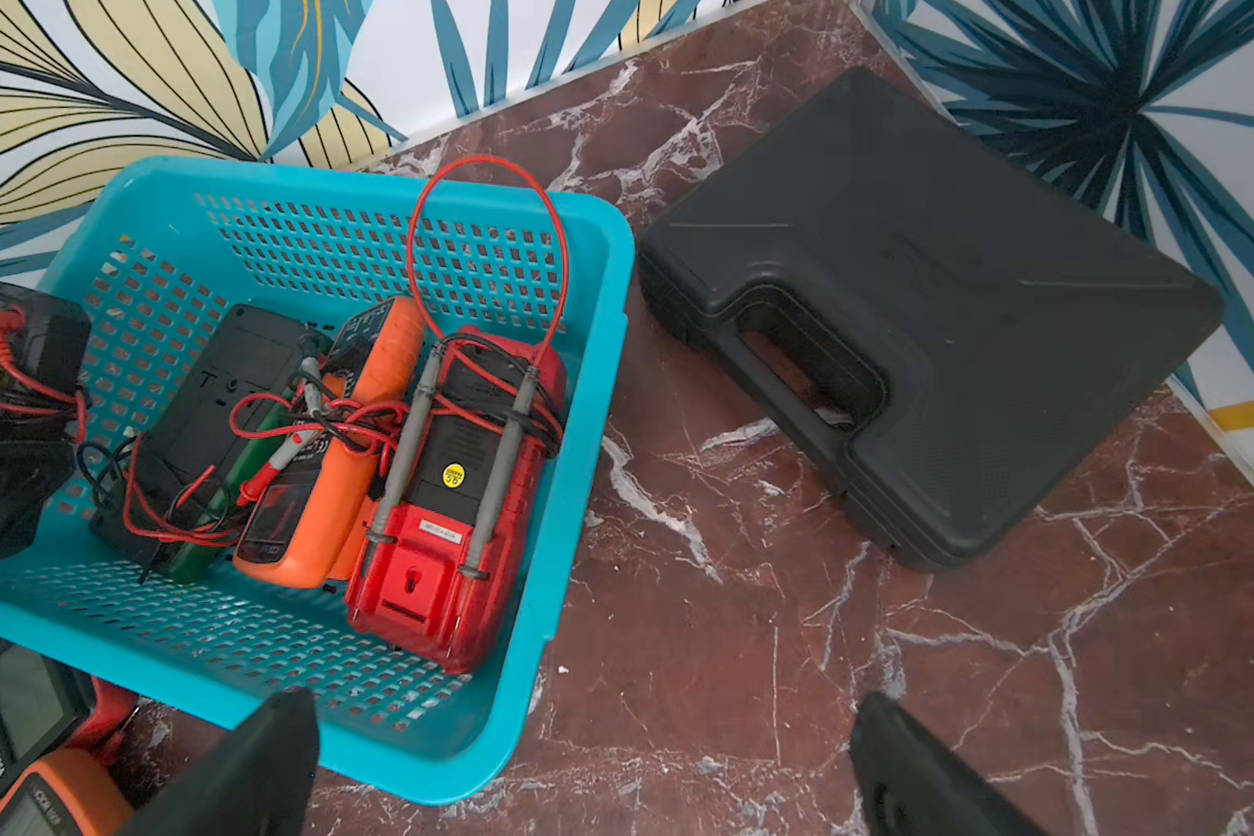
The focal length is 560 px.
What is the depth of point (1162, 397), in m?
0.31
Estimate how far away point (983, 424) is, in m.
0.26
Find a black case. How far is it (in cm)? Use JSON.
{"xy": [978, 317], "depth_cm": 27.8}
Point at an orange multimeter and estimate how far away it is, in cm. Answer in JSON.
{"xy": [304, 529], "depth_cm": 28.5}
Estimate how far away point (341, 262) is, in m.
0.38
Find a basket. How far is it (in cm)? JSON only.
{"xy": [200, 238], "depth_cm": 39.4}
